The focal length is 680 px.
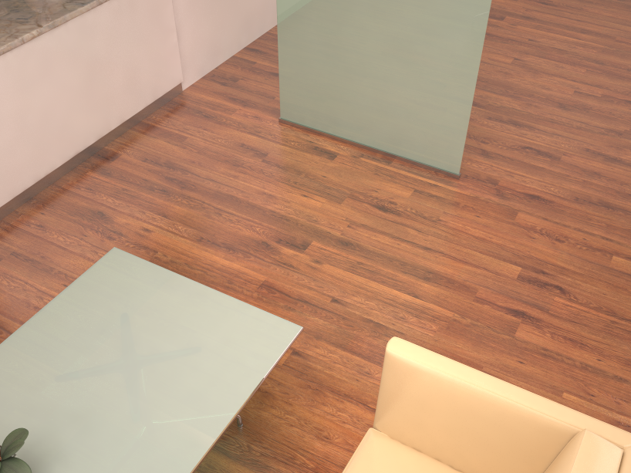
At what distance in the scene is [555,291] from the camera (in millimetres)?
3555

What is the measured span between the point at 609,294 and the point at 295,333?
189 centimetres

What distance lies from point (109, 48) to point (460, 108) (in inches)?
84.7

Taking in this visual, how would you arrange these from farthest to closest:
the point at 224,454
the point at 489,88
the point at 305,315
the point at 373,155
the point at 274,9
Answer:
the point at 274,9 → the point at 489,88 → the point at 373,155 → the point at 305,315 → the point at 224,454

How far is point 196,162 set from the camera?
14.5ft

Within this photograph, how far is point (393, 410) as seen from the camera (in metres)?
2.35

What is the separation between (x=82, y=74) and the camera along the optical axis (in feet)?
13.6

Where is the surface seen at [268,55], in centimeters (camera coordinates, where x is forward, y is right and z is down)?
(554, -37, -143)

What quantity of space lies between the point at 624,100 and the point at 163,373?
13.6ft

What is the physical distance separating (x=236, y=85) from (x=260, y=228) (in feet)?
5.44

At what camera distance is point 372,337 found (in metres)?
3.31

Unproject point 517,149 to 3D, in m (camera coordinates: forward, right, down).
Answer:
(4.57, 1.35, -0.58)

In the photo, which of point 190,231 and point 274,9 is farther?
point 274,9

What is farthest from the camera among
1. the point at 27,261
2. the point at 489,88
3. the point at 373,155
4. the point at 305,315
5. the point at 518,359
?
the point at 489,88

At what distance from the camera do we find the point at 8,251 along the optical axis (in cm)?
376

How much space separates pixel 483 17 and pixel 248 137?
173 cm

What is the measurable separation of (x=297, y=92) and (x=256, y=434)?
246 centimetres

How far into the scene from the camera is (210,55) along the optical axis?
525 centimetres

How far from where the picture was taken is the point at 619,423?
2931 millimetres

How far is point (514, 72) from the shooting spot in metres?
5.37

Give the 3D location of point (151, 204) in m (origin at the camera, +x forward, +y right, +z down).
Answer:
(4.08, -0.97, -0.18)

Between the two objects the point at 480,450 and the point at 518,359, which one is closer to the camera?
the point at 480,450

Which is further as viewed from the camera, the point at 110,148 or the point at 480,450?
the point at 110,148
